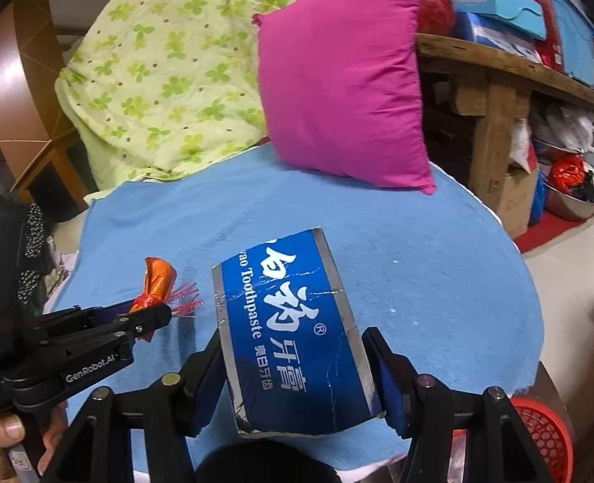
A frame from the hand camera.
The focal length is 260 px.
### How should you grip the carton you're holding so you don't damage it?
Gently, without crushing its sides

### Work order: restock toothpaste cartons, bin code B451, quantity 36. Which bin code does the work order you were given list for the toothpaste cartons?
B451

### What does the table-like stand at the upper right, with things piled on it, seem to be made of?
It seems to be made of wood.

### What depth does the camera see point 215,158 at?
Maybe 0.854m.

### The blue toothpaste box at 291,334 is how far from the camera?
It's roughly 0.094m from the lens.

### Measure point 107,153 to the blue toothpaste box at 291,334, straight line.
That's roughly 1.279m.

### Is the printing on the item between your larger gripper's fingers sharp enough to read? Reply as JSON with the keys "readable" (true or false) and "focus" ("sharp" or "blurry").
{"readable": true, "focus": "sharp"}

